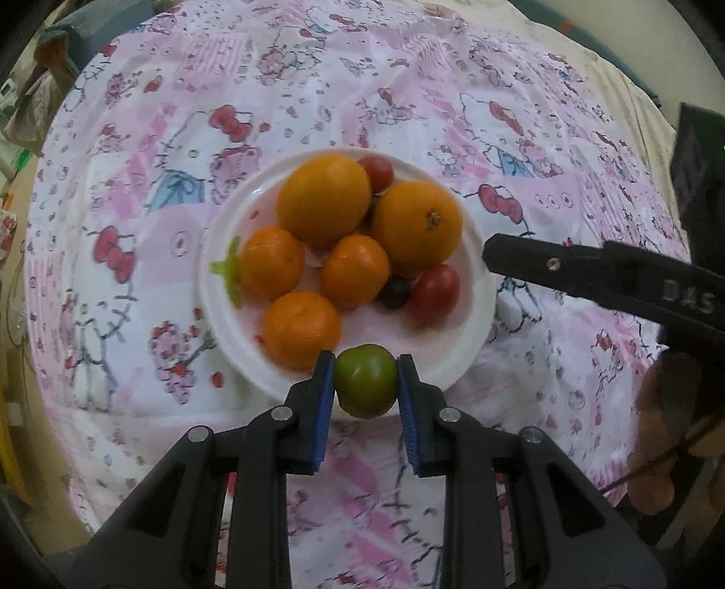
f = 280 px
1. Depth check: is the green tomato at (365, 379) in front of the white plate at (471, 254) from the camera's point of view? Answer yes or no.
yes
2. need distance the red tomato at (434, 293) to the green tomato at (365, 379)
8.5 centimeters
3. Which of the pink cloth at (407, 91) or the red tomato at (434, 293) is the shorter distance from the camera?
the red tomato
